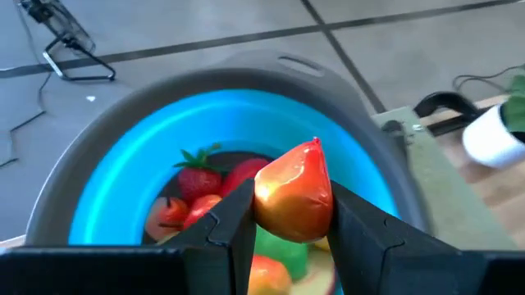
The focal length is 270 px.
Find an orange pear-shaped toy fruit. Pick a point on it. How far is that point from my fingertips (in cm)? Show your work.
Where the fingertips would meet: pixel (288, 195), depth ≈ 11.0 cm
Orange pear-shaped toy fruit: pixel (294, 201), depth ≈ 8.2 cm
Forward = object depth − fingertip depth = 8.2 − 11.0 = -2.8 cm
Right of the fingertips ≈ -0.1 cm
Down from the fingertips ≈ -0.3 cm
Total distance = √(forward² + right² + down²) = √((-2.8)² + (-0.1)² + (-0.3)²) = 2.8 cm
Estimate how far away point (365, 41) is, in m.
2.072
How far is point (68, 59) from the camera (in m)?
1.519
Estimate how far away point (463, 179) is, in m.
0.260
